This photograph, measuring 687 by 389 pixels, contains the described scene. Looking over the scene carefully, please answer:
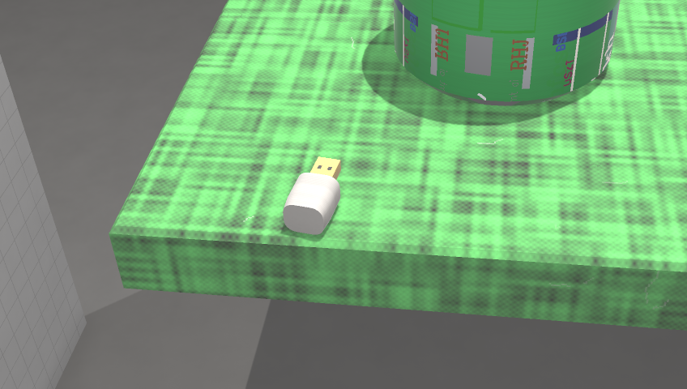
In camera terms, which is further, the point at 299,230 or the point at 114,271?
the point at 114,271

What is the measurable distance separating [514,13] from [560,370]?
811 mm

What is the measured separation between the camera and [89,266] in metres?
1.239

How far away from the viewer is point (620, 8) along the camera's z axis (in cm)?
41.1

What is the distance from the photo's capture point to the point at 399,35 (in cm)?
36.6

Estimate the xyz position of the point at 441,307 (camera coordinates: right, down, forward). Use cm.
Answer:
(3.3, 3.8, 31.1)

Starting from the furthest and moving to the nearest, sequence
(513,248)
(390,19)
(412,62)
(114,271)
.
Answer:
(114,271) → (390,19) → (412,62) → (513,248)

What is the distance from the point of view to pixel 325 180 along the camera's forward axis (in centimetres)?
30.6

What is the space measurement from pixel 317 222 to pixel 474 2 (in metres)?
0.098

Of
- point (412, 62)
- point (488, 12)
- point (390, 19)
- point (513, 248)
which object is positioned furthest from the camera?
point (390, 19)

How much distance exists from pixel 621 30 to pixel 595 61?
0.182ft

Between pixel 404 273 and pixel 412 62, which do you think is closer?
pixel 404 273

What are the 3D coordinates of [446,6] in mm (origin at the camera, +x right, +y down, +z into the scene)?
(37, -68, 333)

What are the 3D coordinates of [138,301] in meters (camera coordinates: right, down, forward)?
(-0.262, 0.137, 1.183)

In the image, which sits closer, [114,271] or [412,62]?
[412,62]

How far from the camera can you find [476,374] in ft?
3.501

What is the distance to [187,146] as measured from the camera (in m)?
0.345

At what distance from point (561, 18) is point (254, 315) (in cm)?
87.5

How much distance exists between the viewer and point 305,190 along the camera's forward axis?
302 mm

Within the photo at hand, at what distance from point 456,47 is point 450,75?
1.3 centimetres

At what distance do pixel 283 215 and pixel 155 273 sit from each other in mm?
54

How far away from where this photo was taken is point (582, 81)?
35.2 centimetres

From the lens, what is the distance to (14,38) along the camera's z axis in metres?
1.733
